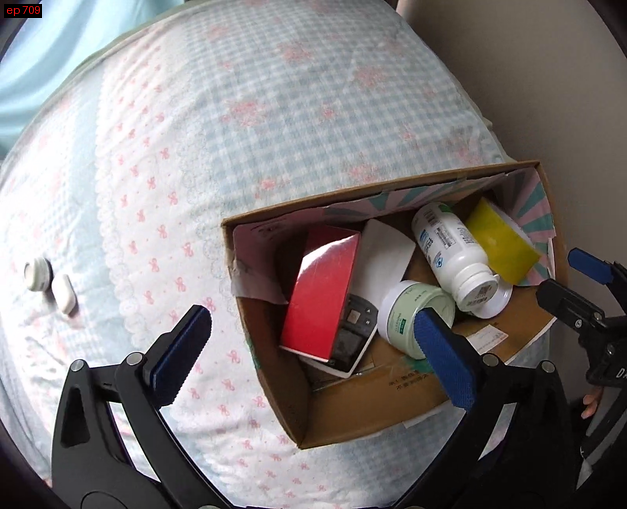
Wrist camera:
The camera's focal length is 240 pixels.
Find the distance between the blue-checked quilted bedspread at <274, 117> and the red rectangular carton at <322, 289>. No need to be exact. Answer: 0.21 m
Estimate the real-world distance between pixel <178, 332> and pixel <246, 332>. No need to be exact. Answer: 0.06 m
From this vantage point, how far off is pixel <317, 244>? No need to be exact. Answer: 0.19 m
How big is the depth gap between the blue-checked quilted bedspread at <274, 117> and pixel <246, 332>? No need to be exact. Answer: 0.12 m
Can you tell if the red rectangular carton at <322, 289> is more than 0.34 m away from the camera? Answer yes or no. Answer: no
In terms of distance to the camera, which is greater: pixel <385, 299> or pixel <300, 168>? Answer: pixel <300, 168>
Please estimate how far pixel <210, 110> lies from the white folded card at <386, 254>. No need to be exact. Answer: 0.27 m
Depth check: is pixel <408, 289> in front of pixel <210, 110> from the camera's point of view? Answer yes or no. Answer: yes
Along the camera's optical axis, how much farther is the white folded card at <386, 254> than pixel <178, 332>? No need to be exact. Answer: 0.14 m
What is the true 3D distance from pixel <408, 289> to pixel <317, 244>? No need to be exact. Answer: 0.09 m
